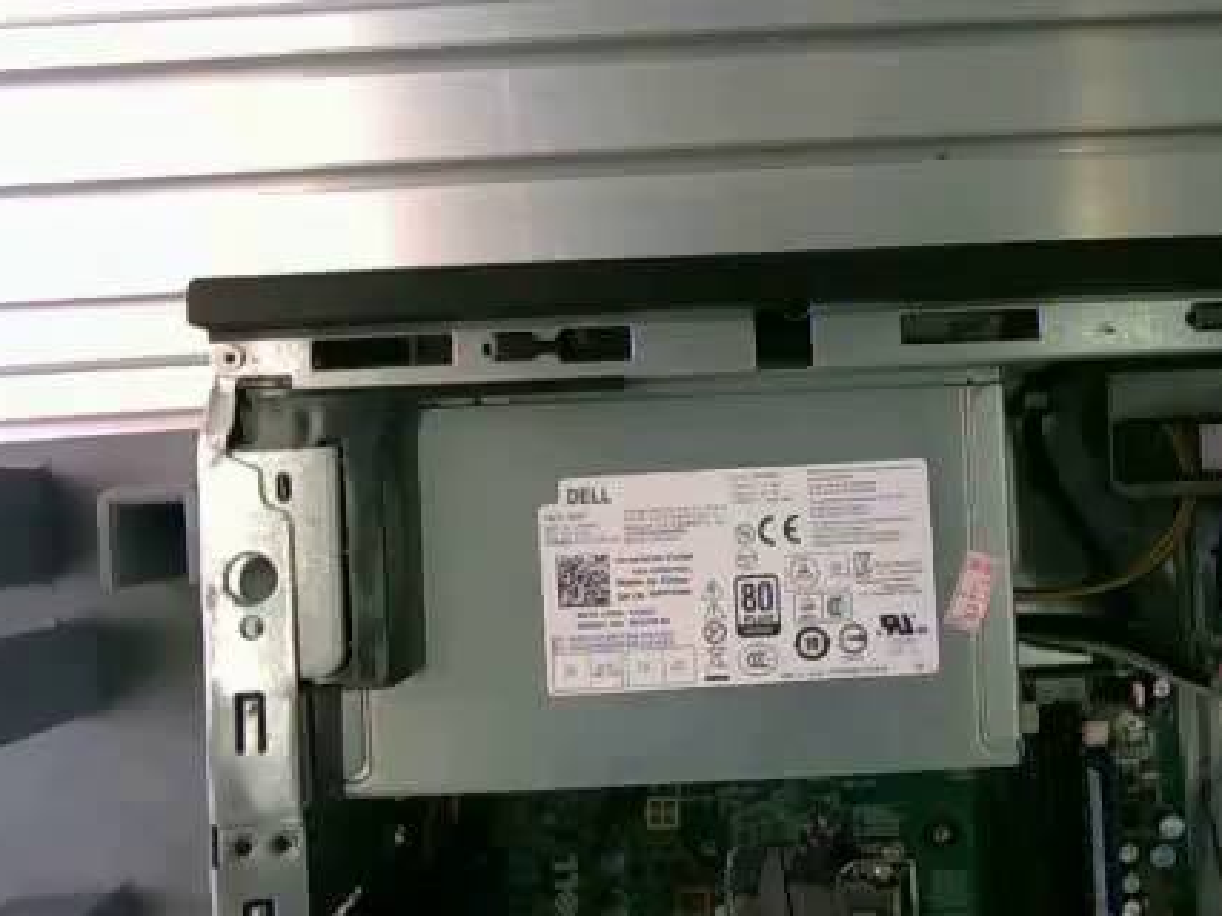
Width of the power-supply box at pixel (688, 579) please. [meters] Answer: Probably around 0.076 m.
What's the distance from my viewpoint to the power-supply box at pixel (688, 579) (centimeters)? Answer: 22.2 cm or so.
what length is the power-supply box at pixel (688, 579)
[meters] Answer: I'd say 0.115 m.
